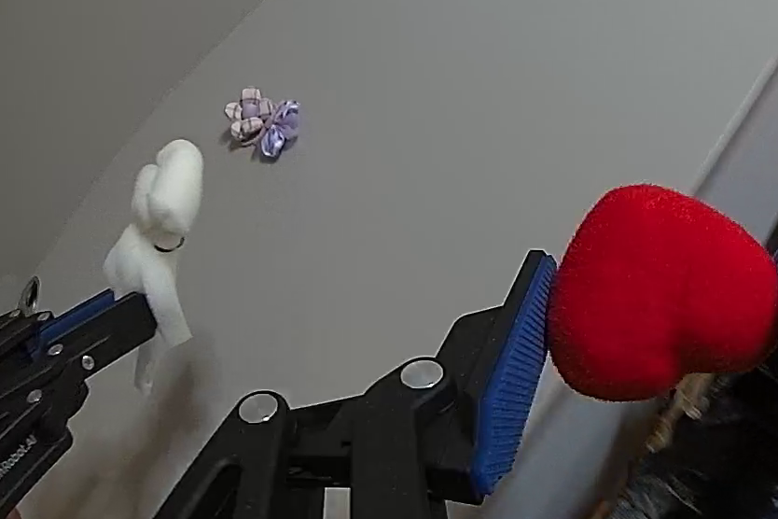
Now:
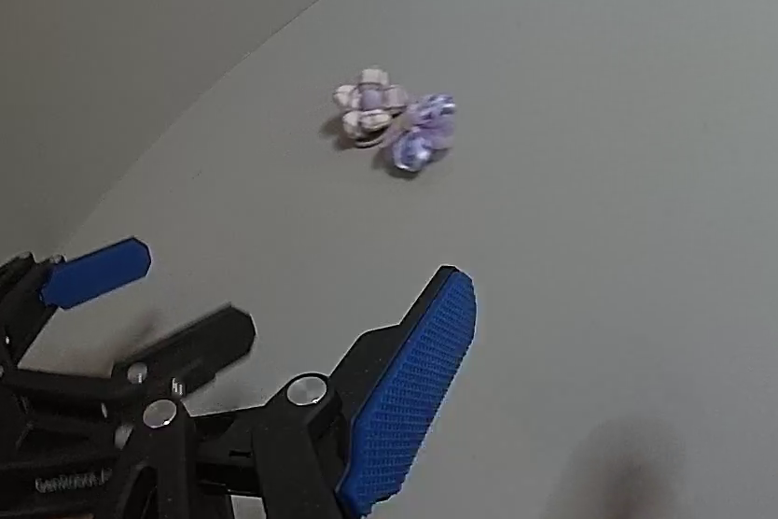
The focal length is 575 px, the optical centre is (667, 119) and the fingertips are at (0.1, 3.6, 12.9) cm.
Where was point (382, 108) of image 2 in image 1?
[256, 116]
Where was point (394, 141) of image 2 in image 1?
[261, 137]
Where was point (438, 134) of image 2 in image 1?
[287, 128]
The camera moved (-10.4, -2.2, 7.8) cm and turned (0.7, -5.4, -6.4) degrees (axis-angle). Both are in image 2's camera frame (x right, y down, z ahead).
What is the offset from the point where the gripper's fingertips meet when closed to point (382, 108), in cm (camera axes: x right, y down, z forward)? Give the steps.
Same point in image 1: (256, 116)
Lens distortion: too large to triangulate
Depth by eye ≈ 27.1 cm
Right of the camera ≈ -14.7 cm
Down from the camera ≈ -0.6 cm
From the fingertips = (right, down, depth) - fingertips = (-14.7, -0.6, 27.1) - (0.1, 3.6, 12.9) = (-14.8, -4.2, 14.2) cm
Between the fingers? no
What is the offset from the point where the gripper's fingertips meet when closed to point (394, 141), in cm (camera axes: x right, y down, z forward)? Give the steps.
Same point in image 1: (261, 137)
Lens distortion: too large to triangulate
Depth by eye ≈ 25.0 cm
Right of the camera ≈ -12.9 cm
Down from the camera ≈ 1.0 cm
From the fingertips = (right, down, depth) - fingertips = (-12.9, 1.0, 25.0) - (0.1, 3.6, 12.9) = (-13.0, -2.6, 12.1) cm
Between the fingers? no
